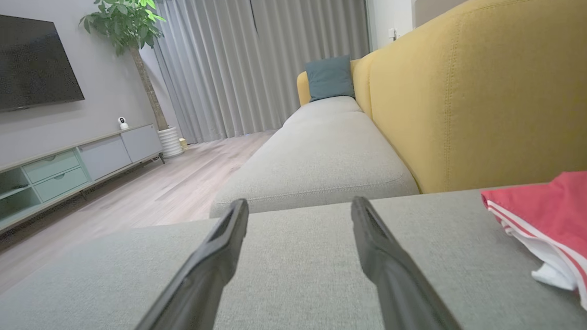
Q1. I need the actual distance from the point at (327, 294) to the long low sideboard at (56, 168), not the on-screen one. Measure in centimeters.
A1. roughly 252.5 centimeters

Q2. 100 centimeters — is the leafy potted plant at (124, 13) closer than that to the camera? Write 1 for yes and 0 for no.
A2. 0

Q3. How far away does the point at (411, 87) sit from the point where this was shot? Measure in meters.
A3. The depth is 0.640 meters.

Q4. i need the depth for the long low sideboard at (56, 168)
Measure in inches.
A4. It's 76.8 inches away.

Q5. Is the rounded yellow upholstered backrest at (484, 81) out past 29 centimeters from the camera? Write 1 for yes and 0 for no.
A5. 1

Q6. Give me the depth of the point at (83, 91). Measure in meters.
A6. It's about 2.628 meters away.

